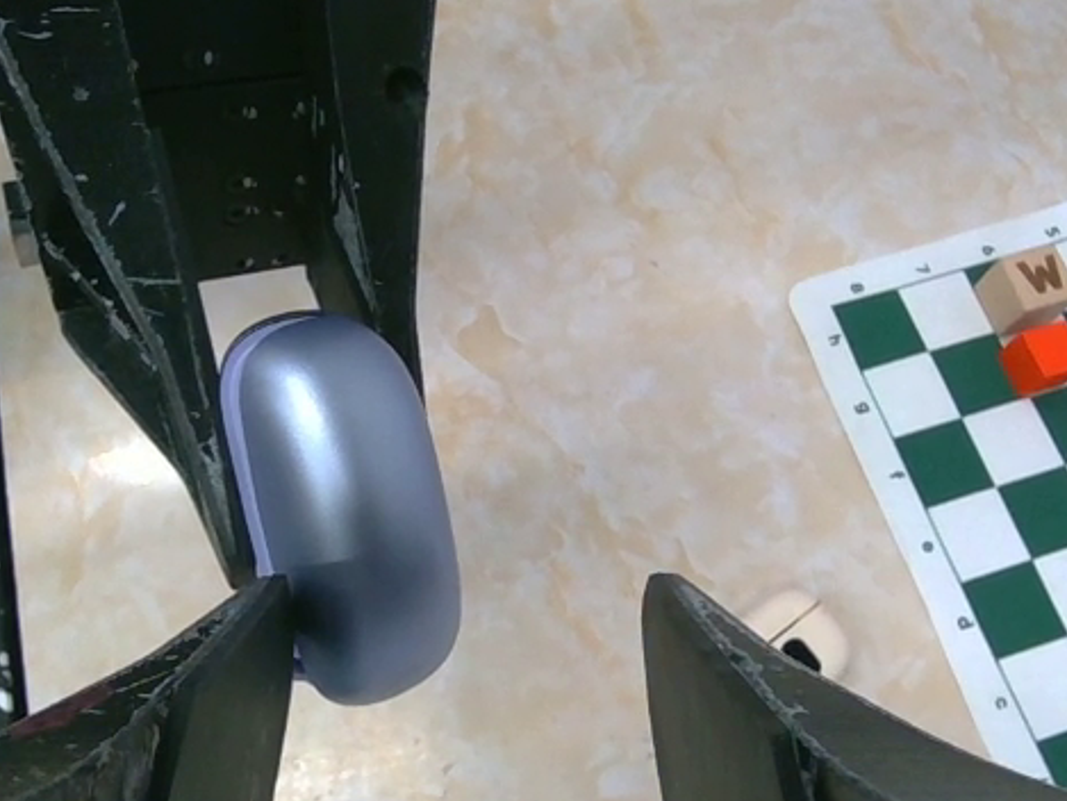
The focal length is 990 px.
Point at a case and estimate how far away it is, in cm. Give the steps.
Position in the image: (344, 504)
Edges: (297, 313), (390, 698)
Size in pixels = √((390 - 297)² + (698 - 313)²) = 396 px
Actual size ≈ 6.3 cm
Depth = focal length · actual size / size in pixels = 990 · 6.3 / 396 = 15.8 cm
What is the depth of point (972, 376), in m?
0.484
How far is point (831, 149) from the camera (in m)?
0.529
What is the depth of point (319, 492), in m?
0.149
